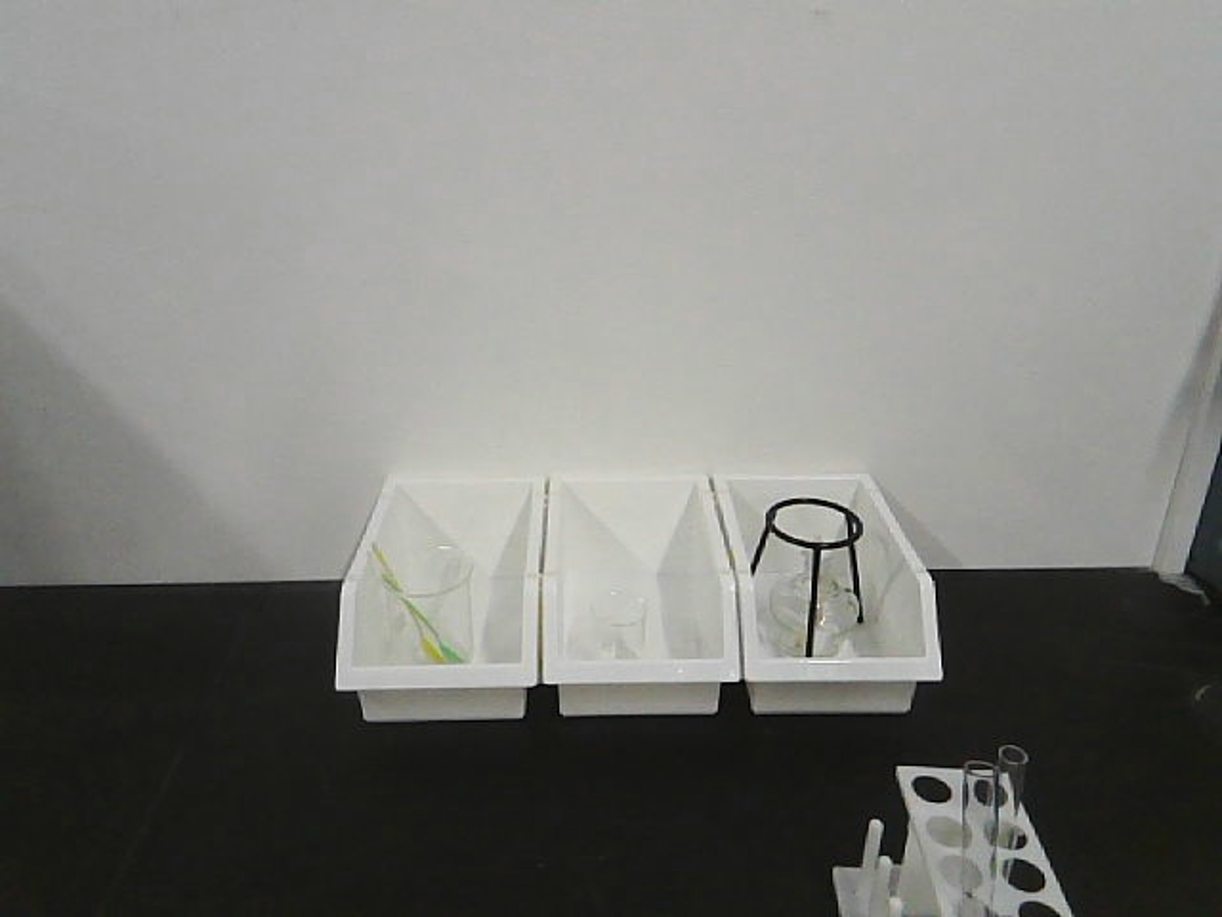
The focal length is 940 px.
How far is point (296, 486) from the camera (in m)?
0.910
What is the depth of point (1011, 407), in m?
0.904
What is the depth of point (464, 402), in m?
0.878
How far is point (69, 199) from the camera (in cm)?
79.1
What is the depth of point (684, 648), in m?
0.851
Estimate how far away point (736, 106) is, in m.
0.779
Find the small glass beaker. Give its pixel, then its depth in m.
(621, 612), 0.880 m
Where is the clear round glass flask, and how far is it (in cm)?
(785, 633), 83.9 cm
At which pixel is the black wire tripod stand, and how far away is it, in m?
(844, 543), 0.925 m
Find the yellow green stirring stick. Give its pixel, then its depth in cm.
(428, 639), 84.0 cm
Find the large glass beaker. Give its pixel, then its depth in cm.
(419, 591), 91.9 cm
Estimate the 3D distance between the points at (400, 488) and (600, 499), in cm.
19.3
